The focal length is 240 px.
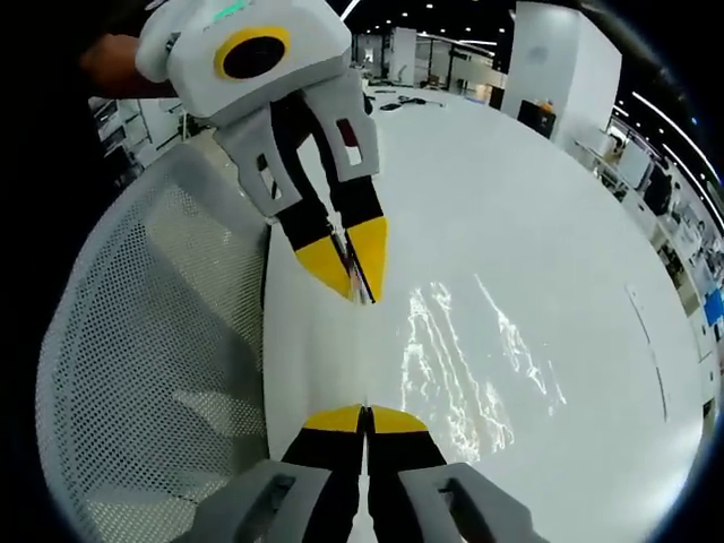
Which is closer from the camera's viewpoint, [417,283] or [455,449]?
[455,449]

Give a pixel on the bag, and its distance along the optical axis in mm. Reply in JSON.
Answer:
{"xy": [475, 351], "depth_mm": 191}

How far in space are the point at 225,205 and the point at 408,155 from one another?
343mm

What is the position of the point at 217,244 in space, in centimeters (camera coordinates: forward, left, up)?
(21.0, 14.8, 4.8)

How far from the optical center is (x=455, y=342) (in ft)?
0.644

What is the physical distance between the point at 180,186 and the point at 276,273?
0.477ft

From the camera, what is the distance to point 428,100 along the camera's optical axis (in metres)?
0.851

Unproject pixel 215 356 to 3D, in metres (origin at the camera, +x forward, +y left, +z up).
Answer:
(0.166, 0.121, -0.054)

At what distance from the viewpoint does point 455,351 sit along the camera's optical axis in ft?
0.629

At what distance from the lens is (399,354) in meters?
0.191

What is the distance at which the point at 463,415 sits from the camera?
0.160 meters

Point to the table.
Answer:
[566,226]

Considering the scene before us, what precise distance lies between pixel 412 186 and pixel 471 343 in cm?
25.1

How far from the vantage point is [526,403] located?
0.160 metres

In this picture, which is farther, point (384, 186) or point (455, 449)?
point (384, 186)

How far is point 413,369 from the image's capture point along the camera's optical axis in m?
0.183

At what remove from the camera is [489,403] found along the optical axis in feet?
0.539

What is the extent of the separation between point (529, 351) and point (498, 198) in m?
0.268

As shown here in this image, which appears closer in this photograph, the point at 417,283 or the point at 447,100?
the point at 417,283
